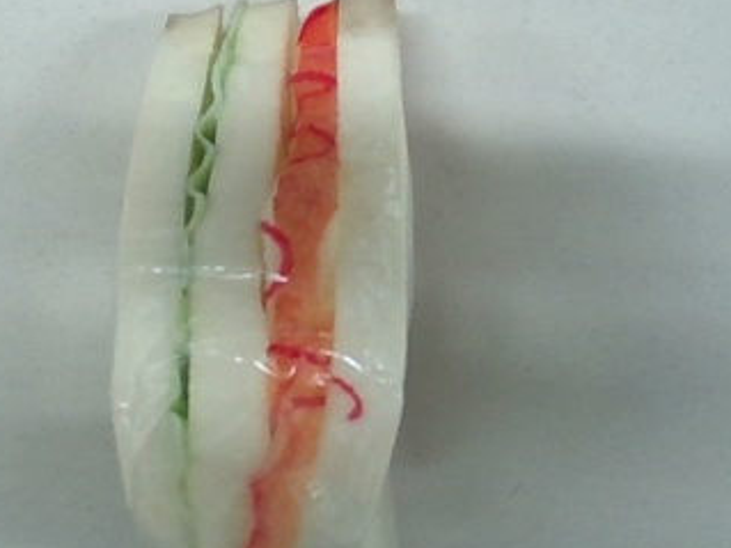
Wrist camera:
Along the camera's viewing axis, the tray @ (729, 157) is 8.5 in out.
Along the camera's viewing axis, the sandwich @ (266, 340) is 5.2 in out.
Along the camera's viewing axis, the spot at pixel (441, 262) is 8.7 in out.
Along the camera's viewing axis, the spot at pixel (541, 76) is 8.2 in out.
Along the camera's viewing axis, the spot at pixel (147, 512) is 4.9 in out.
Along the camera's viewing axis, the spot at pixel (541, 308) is 8.9 in out.
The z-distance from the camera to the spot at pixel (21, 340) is 8.7 in.
